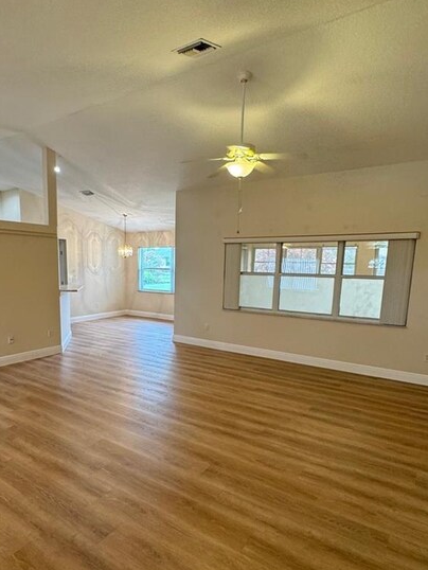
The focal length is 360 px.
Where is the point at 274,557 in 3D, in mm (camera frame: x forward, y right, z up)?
(1894, 322, -1493)

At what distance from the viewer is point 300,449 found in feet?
10.3

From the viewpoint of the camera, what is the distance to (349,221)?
5.73m

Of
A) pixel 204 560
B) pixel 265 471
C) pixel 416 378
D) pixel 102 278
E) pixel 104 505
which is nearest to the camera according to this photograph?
pixel 204 560

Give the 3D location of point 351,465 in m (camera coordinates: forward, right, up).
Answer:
(2.94, 1.07, -1.47)

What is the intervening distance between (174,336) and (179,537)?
17.8 ft

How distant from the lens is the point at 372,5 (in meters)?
3.04

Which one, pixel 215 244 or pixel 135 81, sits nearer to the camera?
pixel 135 81

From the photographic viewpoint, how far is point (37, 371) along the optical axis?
4883mm

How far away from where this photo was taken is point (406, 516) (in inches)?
93.6

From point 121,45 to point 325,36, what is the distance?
5.46 feet

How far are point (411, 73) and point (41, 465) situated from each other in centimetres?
460

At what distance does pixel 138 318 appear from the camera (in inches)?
405

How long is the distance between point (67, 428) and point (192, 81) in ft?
12.0

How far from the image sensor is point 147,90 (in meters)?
4.11

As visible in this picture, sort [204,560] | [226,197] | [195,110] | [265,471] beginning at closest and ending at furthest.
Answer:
[204,560], [265,471], [195,110], [226,197]

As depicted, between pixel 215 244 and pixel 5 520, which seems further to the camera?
pixel 215 244

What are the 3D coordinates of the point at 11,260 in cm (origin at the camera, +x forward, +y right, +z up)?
(519, -309, 35)

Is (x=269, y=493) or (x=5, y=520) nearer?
(x=5, y=520)

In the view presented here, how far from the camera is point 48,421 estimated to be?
10.8ft

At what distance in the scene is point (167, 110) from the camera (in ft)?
14.8

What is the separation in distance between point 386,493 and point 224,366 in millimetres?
3288

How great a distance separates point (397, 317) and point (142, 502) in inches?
174
